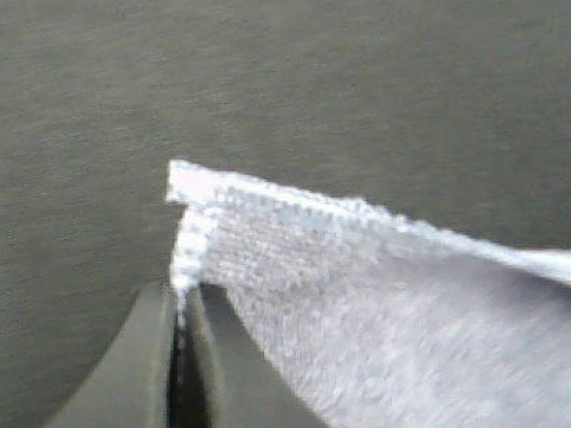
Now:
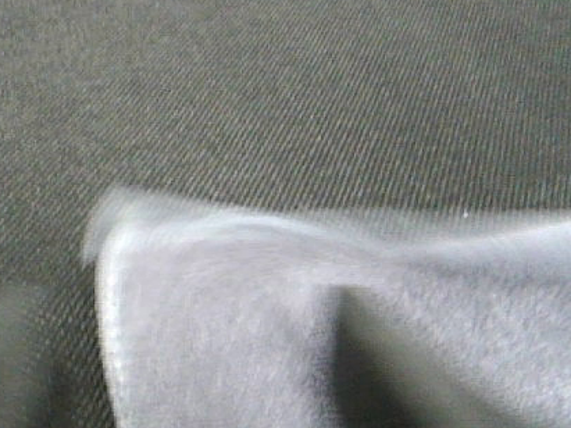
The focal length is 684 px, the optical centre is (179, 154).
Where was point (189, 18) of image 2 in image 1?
[246, 131]
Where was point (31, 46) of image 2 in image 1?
[114, 162]
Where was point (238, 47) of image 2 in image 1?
[289, 162]
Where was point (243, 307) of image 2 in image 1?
hidden
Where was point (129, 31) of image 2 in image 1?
[196, 145]
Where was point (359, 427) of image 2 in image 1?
on the gripper
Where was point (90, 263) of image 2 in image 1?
moved
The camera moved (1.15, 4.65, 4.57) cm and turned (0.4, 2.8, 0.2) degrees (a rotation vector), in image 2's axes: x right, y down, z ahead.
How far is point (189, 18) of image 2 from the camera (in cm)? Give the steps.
Same point in image 1: (246, 131)
Lens distortion: small
Corrected for the turn = (246, 131) rotated by (-0.4, -2.8, -0.2) degrees = (212, 136)
Disparity in y = 136 - 18 = 118 px
Pixels from centre = 136 - 154 = -18 px
Depth = (focal length · move down - pixels from centre · move ahead) / disparity = (684 · 4.65 - (-18) · 4.57) / 118 = (3180.6 - (-82.26)) / 118 = 3262.86 / 118 = 27.7 cm
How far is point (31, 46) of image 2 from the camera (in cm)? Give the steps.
Same point in image 1: (114, 162)
Lens distortion: small
Corrected for the turn = (114, 162) rotated by (-0.4, -2.8, -0.2) degrees = (80, 167)
Disparity in y = 167 - 46 = 121 px
Pixels from centre = 167 - 154 = 13 px
Depth = (focal length · move down - pixels from centre · move ahead) / disparity = (684 · 4.65 - 13 · 4.57) / 121 = (3180.6 - 59.41) / 121 = 3121.19 / 121 = 25.8 cm
